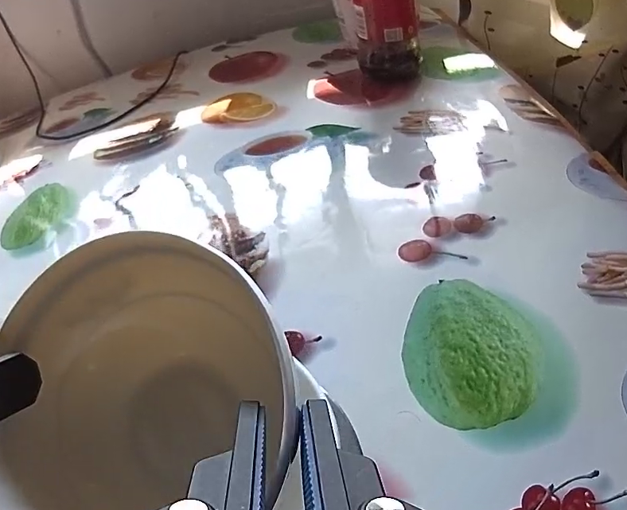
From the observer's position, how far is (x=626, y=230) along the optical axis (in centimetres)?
27.5

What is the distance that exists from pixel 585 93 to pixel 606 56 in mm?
55

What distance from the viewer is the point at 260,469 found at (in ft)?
0.29

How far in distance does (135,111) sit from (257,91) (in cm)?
14.4

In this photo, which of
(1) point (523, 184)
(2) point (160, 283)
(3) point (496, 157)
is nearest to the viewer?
(2) point (160, 283)

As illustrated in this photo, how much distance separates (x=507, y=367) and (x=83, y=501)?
0.658 ft

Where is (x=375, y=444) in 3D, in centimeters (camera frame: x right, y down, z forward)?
(3.0, 8.7, 21.4)

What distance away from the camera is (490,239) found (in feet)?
0.95

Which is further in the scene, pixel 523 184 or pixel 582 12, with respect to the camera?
pixel 582 12

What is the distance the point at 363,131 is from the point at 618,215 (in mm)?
213

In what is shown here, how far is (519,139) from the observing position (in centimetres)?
35.7

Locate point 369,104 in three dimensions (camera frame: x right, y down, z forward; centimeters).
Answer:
(5.2, -13.7, 42.9)

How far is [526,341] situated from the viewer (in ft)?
0.78

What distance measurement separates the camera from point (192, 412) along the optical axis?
0.16m

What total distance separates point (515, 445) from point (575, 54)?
0.48m

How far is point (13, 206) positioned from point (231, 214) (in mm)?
249

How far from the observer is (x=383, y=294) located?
0.28 metres

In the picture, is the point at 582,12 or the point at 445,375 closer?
the point at 445,375

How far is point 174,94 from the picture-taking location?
522 millimetres

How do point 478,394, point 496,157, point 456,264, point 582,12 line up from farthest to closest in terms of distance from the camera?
point 582,12 → point 496,157 → point 456,264 → point 478,394

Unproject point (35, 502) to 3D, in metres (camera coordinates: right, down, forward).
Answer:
(-0.091, 0.081, 0.127)

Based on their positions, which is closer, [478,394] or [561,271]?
[478,394]

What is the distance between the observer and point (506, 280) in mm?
267
